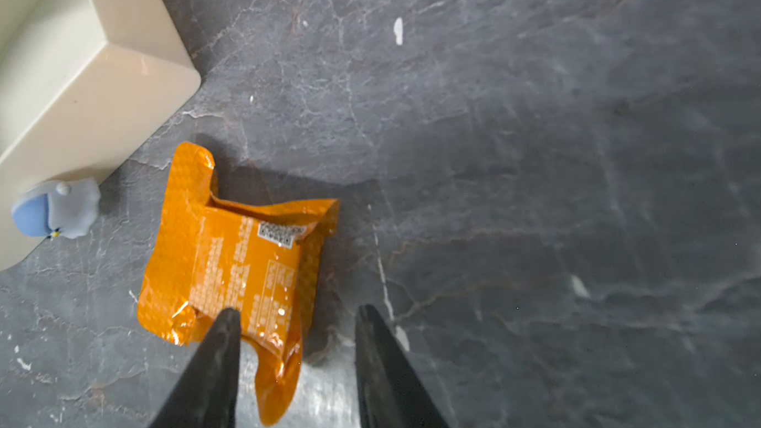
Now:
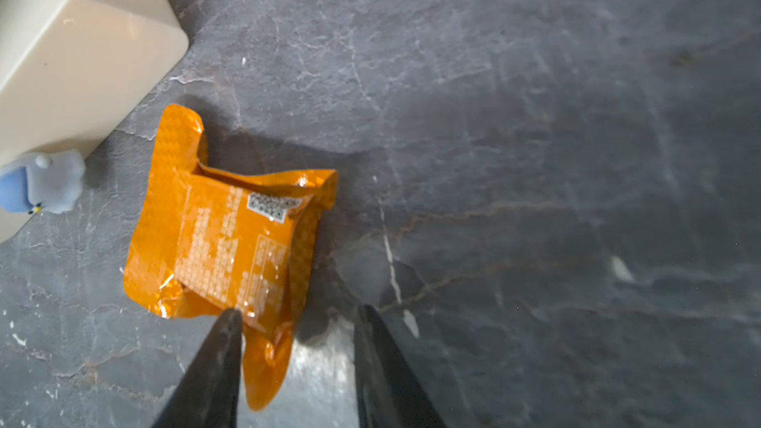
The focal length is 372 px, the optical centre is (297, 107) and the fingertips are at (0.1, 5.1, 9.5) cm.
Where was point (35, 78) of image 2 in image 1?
[66, 114]
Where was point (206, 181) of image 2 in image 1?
[219, 212]
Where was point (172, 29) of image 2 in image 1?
[187, 69]
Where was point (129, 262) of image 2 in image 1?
[142, 291]
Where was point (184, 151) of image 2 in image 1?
[197, 185]
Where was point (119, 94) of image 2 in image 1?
[135, 127]
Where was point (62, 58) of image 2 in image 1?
[92, 96]
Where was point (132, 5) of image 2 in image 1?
[156, 51]
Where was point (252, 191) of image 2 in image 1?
[261, 220]
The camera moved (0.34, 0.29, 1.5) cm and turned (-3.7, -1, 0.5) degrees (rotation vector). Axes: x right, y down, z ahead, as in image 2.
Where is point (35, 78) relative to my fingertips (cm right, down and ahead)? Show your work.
Same point in image 1: (66, 114)
Lens distortion: small
With the camera's turn undone = (66, 114) rotated by (3.7, 1, -0.5) degrees = (75, 92)
Parallax in x = 75 - 35 = 40 px
Pixels from centre = 75 - 297 = -222 px
Depth = (focal length × move right - pixels from centre × move ahead) / parallax = (372 × 0.34 - (-222) × 1.5) / 40 = (126.48 - (-333)) / 40 = 459.48 / 40 = 11.5 cm
Right of the camera = (x - centre x) × depth / focal length = (35 - 297) × 11.5 / 372 = -8.1 cm
Down from the camera = (y - centre y) × depth / focal length = (78 - 107) × 11.5 / 372 = -0.9 cm
Offset = (right, down, depth) - fingertips = (-8.1, -0.9, 11.5) - (0.1, 5.1, 9.5) = (-8.2, -6.0, 2.0) cm
Between the fingers? no
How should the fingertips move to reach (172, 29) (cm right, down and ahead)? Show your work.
Same point in image 1: (187, 69)
Lens distortion: small
With the camera's turn undone = (187, 69) rotated by (3.7, 1, -0.5) degrees = (193, 46)
Parallax in x = 193 - 172 = 21 px
Pixels from centre = 193 - 297 = -104 px
Depth = (focal length × move right - pixels from centre × move ahead) / parallax = (372 × 0.34 - (-104) × 1.5) / 21 = (126.48 - (-156)) / 21 = 282.48 / 21 = 13.5 cm
Right of the camera ≈ -4.5 cm
Down from the camera ≈ -2.6 cm
Offset = (right, down, depth) - fingertips = (-4.5, -2.6, 13.5) - (0.1, 5.1, 9.5) = (-4.6, -7.7, 4.0) cm
Between the fingers? no
